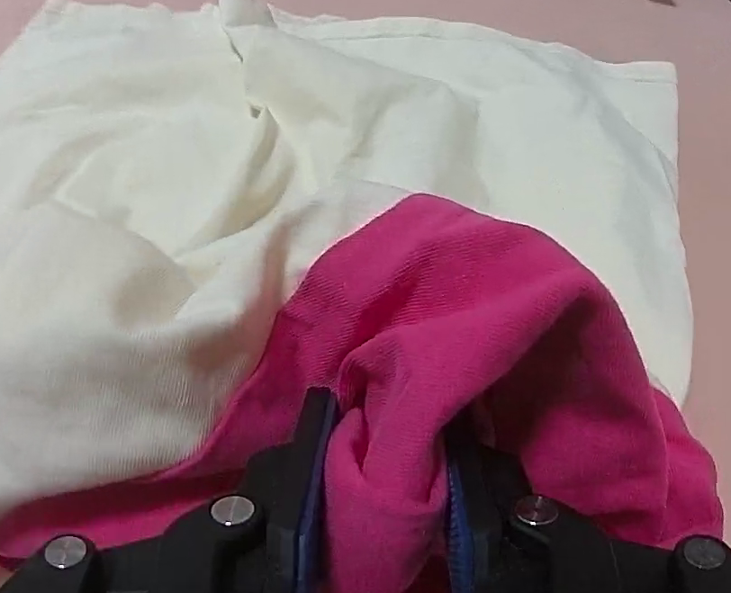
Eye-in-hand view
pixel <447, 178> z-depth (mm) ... 274
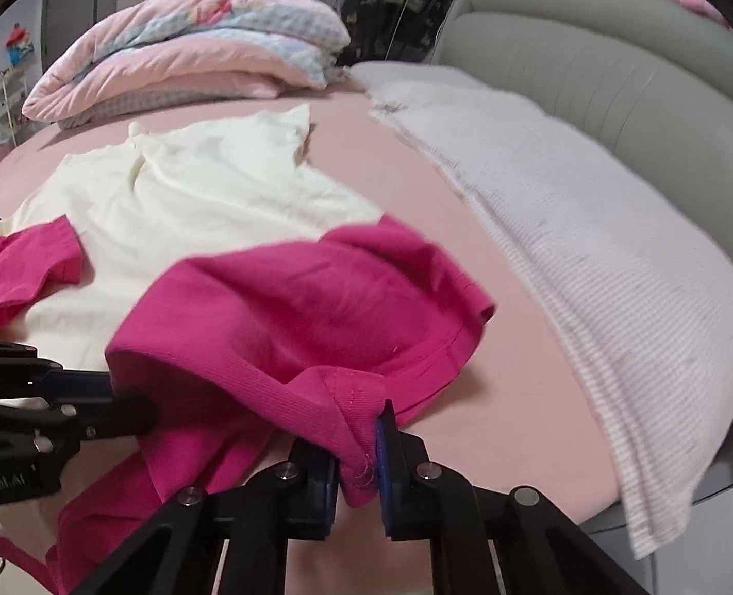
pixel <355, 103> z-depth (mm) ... 623
